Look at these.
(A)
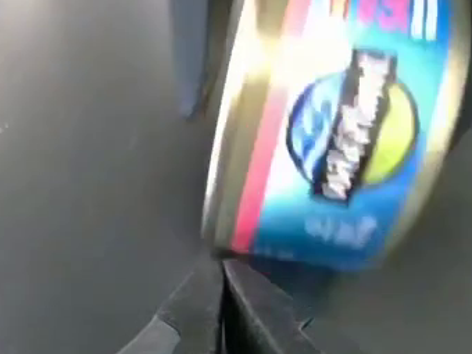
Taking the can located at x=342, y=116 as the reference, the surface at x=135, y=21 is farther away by 11.6 cm.
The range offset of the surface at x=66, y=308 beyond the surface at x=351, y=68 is 5.1 cm.
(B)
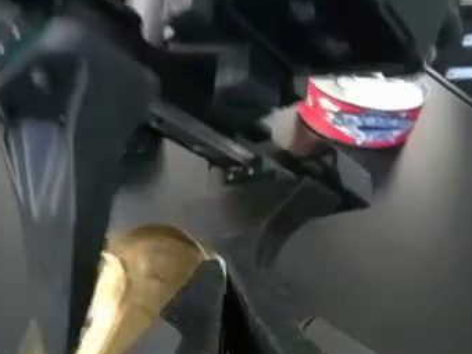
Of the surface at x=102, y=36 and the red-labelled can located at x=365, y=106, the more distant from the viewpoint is the red-labelled can located at x=365, y=106.
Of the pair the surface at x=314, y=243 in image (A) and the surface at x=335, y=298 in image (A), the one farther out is the surface at x=335, y=298 in image (A).
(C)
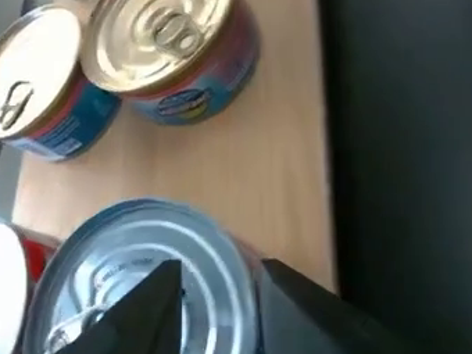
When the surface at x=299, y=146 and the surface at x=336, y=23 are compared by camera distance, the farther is the surface at x=336, y=23.
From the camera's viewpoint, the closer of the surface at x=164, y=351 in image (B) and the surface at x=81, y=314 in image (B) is the surface at x=164, y=351 in image (B).
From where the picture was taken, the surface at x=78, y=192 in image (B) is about 10.7 cm away.
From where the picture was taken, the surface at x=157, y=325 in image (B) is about 6.9 cm away.
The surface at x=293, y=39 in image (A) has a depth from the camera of 8.9 cm.
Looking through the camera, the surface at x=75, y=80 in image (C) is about 22.4 cm away.
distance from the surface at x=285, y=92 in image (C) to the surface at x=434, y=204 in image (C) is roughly 8.3 cm
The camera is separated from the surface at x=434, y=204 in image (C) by 21.1 cm.
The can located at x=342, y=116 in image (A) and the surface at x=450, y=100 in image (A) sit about 2.1 cm from each other.
